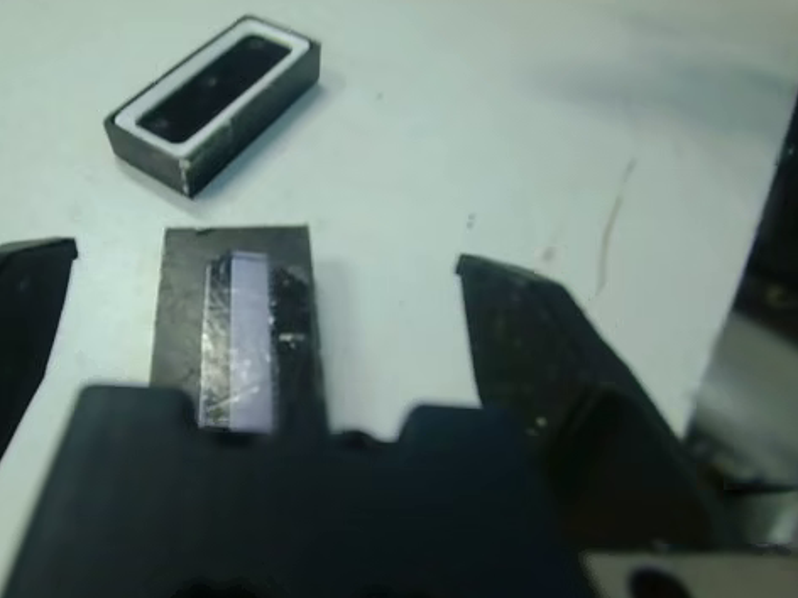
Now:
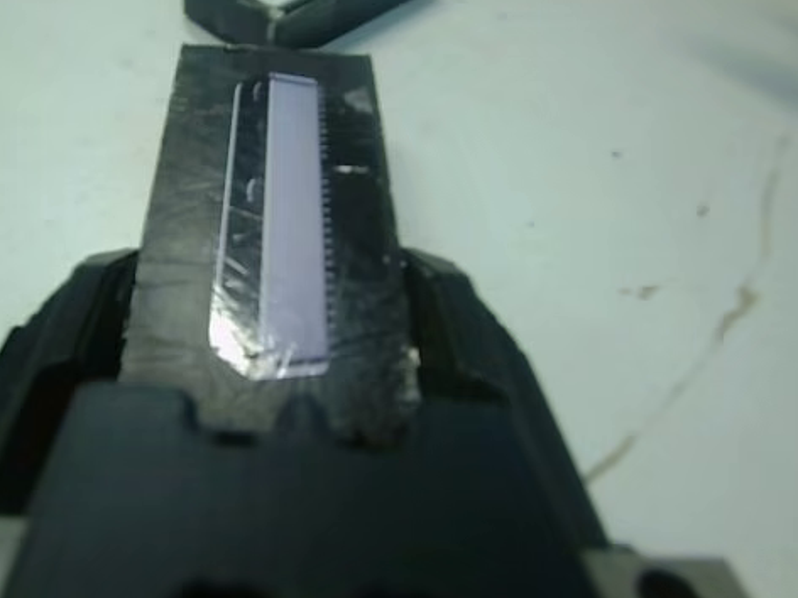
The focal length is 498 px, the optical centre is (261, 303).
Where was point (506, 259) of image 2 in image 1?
[385, 333]
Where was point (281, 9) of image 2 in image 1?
[188, 158]
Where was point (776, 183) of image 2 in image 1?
[616, 209]
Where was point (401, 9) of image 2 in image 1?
[293, 108]
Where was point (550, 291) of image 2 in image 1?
[419, 354]
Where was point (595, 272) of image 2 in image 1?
[455, 330]
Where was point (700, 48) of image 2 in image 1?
[557, 81]
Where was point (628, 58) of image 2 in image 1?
[488, 112]
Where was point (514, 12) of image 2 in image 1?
[390, 87]
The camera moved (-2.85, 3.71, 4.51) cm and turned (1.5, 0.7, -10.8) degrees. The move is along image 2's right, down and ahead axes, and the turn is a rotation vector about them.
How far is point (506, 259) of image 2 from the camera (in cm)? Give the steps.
Same point in image 1: (385, 333)
Lens distortion: small
Without the rotation = (385, 333) rotated by (-1.5, -0.7, 10.8) degrees = (370, 368)
Disparity in x = 370 - 506 = -136 px
Pixels from centre = 370 - 261 = 109 px
Depth = (focal length * move right - pixels from centre * move ahead) / disparity = (498 * (-2.85) - 109 * 4.51) / (-136) = (-1419.3 - 491.59) / (-136) = -1910.89 / (-136) = 14.1 cm
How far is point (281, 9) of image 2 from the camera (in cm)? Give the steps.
Same point in image 1: (188, 158)
Lens distortion: small
Without the rotation = (188, 158) rotated by (-1.5, -0.7, 10.8) degrees = (209, 160)
Disparity in y = 160 - 9 = 151 px
Pixels from centre = 160 - 303 = -143 px
Depth = (focal length * move down - pixels from centre * move ahead) / disparity = (498 * 3.71 - (-143) * 4.51) / 151 = (1847.58 - (-644.93)) / 151 = 2492.51 / 151 = 16.5 cm
